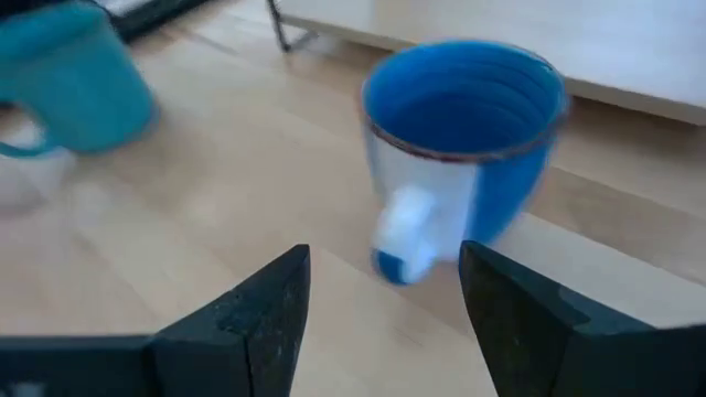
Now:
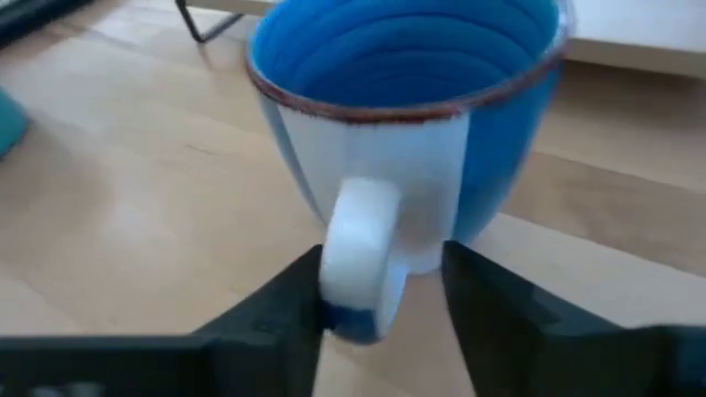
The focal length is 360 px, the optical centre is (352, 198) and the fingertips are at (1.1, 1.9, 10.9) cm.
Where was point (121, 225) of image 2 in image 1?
[225, 190]
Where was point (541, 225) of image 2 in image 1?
[551, 222]
